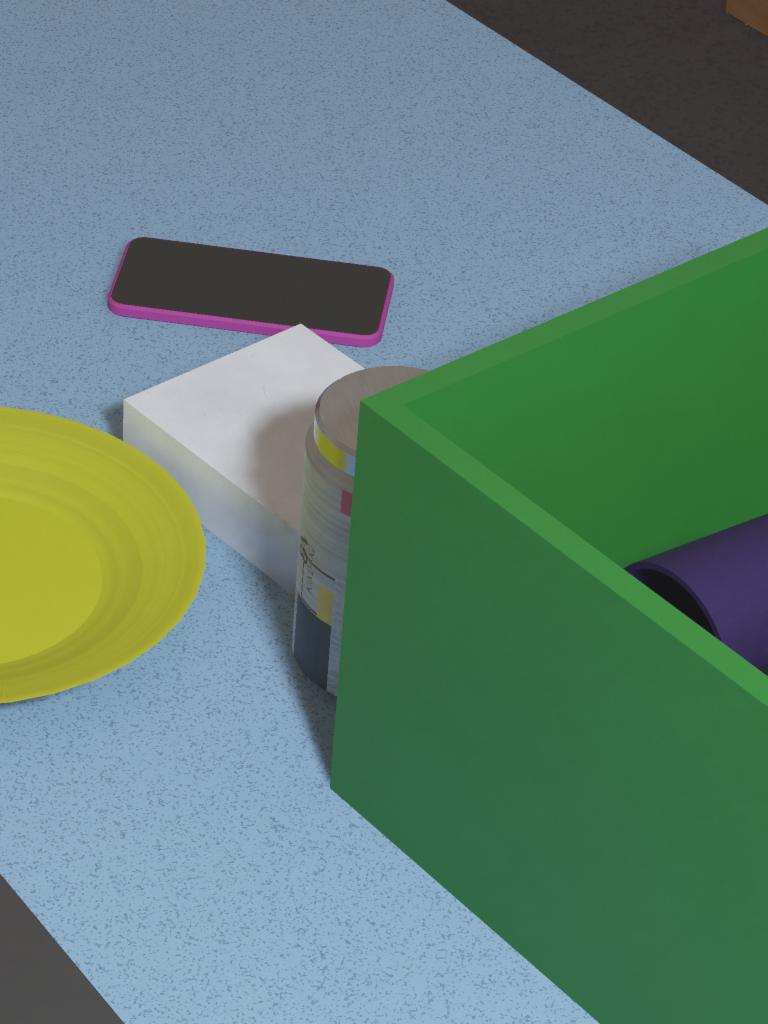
Looking at pixel column 147, row 287 and pixel column 565, row 498, the one further back is pixel column 147, row 287.
Looking through the camera, the phone at column 251, row 291 is about 1.76 metres away.
Pixel column 673, row 119 and pixel column 738, row 294 differ in depth, and the closer of them is pixel column 738, row 294.
Pixel column 587, row 719 sits 1.27 metres from the camera.
In this image, the depth of pixel column 499, row 862 is roughly 1.36 metres.
